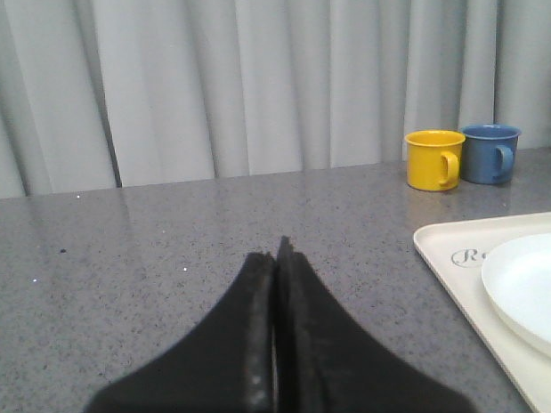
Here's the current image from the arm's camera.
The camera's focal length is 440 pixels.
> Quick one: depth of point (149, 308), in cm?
Somewhere near 40.1 cm.
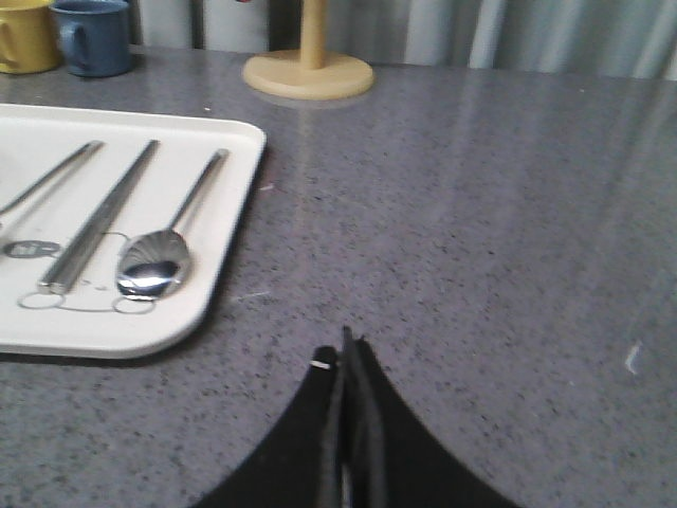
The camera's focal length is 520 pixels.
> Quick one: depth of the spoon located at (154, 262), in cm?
Somewhere near 28.6 cm.
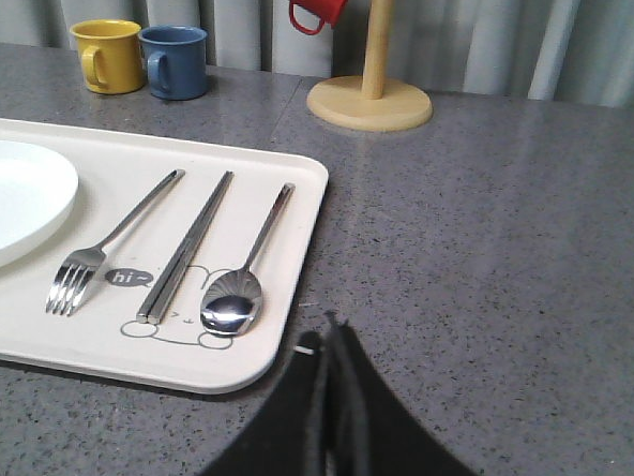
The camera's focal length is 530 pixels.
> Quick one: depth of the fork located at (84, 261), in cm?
Somewhere near 34.5 cm.
